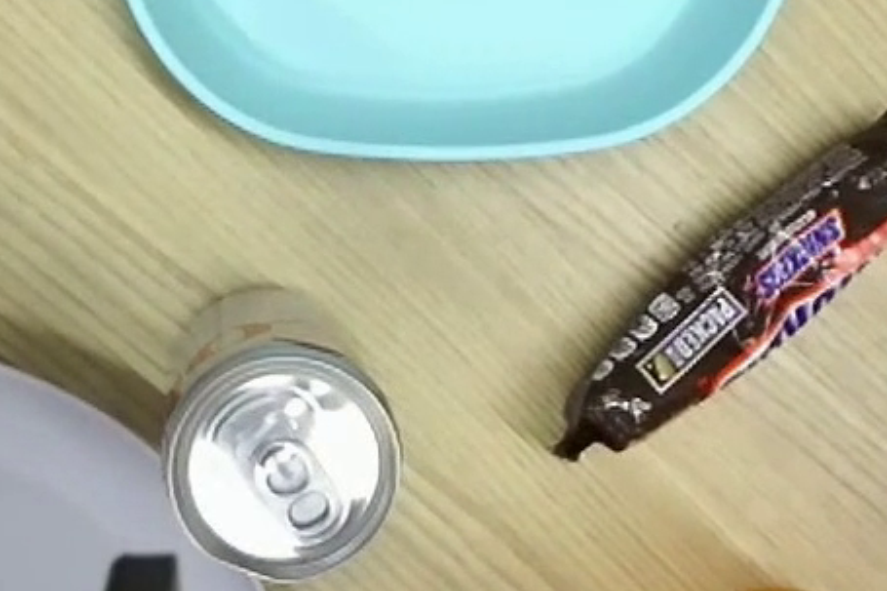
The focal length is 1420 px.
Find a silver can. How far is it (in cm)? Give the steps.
Pixel: (279, 432)
Edges: (174, 506), (362, 373)
Apparent span = √((362 - 174)² + (506 - 373)²) = 230 px
Real span ≈ 5.3 cm
Depth = focal length · real span / apparent span = 1420 · 5.3 / 230 = 32.7 cm
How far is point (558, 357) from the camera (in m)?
0.436
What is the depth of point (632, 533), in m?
0.451
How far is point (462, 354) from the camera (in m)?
0.433
